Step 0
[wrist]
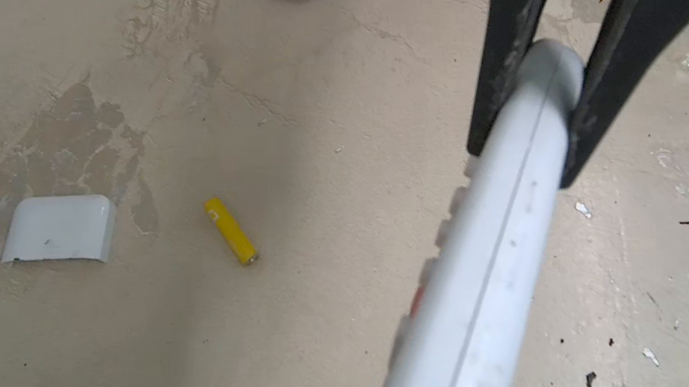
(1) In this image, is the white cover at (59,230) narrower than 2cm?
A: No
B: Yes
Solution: A: No
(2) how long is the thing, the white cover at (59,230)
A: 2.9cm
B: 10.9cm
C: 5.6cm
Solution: C: 5.6cm
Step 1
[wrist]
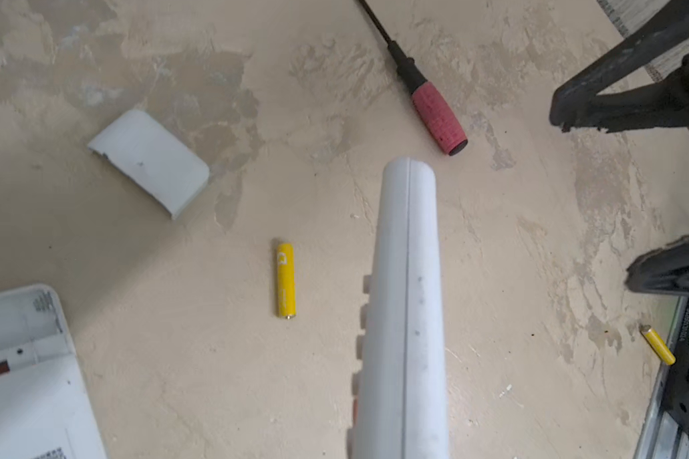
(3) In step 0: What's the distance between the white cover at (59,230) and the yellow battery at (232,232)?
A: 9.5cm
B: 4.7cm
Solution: A: 9.5cm
